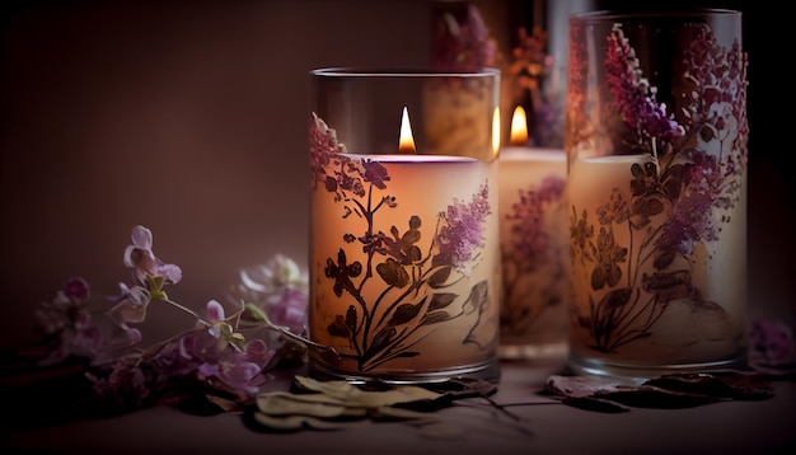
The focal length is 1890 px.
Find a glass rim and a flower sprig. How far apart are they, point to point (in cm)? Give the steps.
Glass rim: pixel (403, 71), depth ≈ 82.1 cm
Flower sprig: pixel (188, 350), depth ≈ 78.6 cm
Gap in the image plane ≈ 14.8 cm
Depth gap = 82.1 - 78.6 = 3.5 cm
Total distance = √(gap in the image plane² + depth gap²) = √(14.8² + 3.5²) = 15.2 cm
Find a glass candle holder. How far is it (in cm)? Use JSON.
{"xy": [656, 191], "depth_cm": 78.4}
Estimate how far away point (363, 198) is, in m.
0.77
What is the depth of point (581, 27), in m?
0.80
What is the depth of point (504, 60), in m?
0.91
